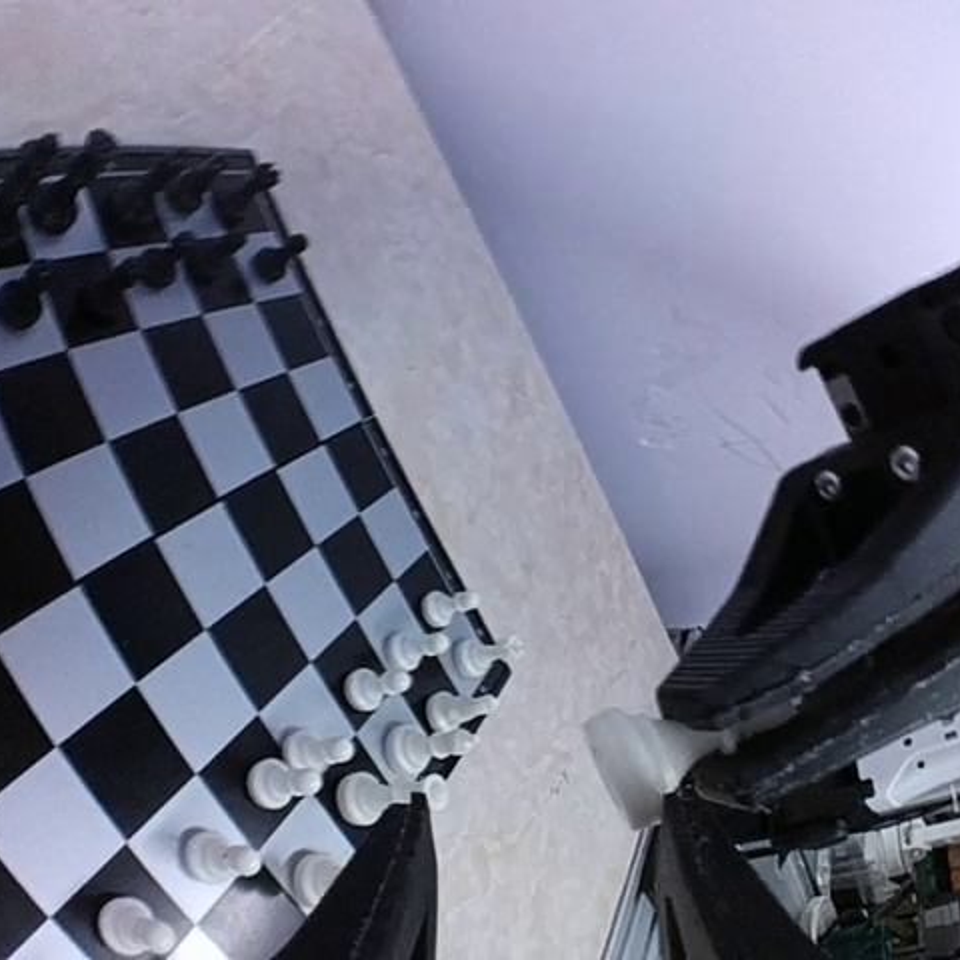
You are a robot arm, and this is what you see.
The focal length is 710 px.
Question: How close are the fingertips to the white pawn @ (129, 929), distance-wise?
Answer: ~12.2 centimeters

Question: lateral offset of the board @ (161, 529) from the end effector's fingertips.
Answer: 11.4 centimeters left

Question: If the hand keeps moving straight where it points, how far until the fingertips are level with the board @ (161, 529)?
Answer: ~10.7 centimeters

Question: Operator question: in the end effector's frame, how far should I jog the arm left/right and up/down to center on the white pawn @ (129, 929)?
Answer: 10.1 centimeters left, 6.9 centimeters down

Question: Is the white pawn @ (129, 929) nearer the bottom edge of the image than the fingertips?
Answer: yes

